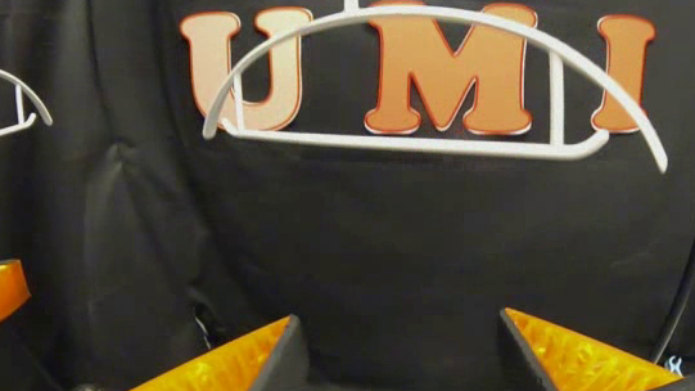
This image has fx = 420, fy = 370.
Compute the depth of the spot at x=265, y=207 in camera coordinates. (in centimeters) Close to 100.6cm.
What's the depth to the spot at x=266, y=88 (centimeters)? 88.2cm.
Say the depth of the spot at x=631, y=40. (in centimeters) It's roughly 71.9cm from the lens.
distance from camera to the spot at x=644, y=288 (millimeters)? Its depth is about 950mm.
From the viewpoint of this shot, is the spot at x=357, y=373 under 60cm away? no
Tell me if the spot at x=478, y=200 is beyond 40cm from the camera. yes
